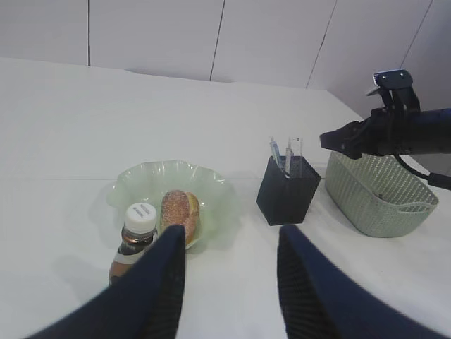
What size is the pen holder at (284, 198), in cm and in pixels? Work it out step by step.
Physical size ≈ 13.5 cm
Opposite edges: (276, 224), (299, 156)
Size in the image = √((299 − 276)² + (224 − 156)²) = 72 px
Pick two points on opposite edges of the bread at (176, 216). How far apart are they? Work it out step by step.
Physical size ≈ 5.7 cm
Opposite edges: (161, 213), (197, 220)
Size in the image = √((197 − 161)² + (220 − 213)²) = 37 px
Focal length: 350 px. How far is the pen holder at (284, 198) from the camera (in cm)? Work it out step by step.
Depth = focal length × physical size ÷ size in the image = 350 × 13.5 ÷ 72 = 65.6 cm
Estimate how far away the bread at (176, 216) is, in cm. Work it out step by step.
Depth = focal length × physical size ÷ size in the image = 350 × 5.7 ÷ 37 = 53.9 cm
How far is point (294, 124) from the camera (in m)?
1.064
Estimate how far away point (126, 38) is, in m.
1.095
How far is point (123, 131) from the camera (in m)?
0.826
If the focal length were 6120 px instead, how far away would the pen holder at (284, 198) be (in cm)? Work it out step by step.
Depth = focal length × physical size ÷ size in the image = 6120 × 13.5 ÷ 72 = 1147.5 cm
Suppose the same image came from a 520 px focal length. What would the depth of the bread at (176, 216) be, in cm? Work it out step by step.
Depth = focal length × physical size ÷ size in the image = 520 × 5.7 ÷ 37 = 80.1 cm
